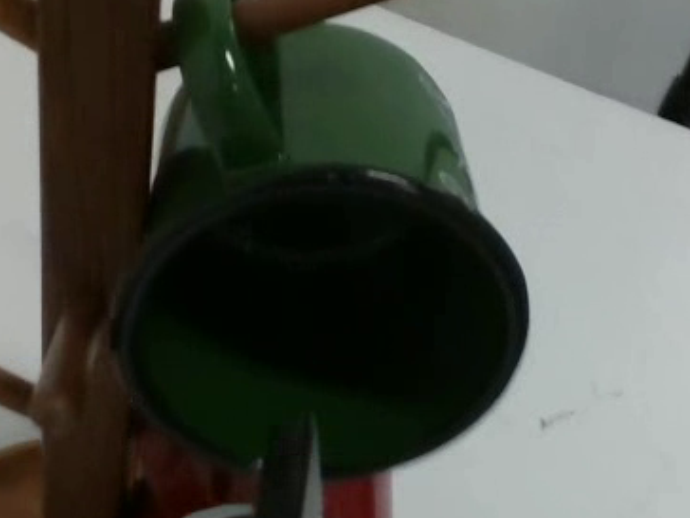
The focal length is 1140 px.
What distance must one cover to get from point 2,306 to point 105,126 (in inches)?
11.74

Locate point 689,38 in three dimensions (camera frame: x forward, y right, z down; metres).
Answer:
(1.095, 0.326, -0.209)

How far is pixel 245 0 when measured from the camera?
0.763 feet

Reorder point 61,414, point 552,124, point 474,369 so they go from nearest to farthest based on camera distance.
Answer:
point 61,414, point 474,369, point 552,124

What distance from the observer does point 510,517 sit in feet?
1.607

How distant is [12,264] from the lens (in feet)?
1.748

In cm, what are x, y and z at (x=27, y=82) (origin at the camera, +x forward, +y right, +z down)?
(61.8, -16.7, -9.3)

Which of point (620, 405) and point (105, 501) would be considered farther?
point (620, 405)

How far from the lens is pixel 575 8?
43.58 inches

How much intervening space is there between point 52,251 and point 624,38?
939 millimetres

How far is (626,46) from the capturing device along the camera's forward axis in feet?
3.678

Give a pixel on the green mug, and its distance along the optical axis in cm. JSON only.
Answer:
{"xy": [325, 321], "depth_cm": 30.7}

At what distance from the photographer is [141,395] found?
9.92 inches

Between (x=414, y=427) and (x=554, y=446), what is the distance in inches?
10.29

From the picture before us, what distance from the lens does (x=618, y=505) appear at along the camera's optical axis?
1.656 feet

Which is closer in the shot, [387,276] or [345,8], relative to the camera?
[345,8]

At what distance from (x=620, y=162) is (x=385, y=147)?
46.4cm

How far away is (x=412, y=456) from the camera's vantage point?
27.1 cm
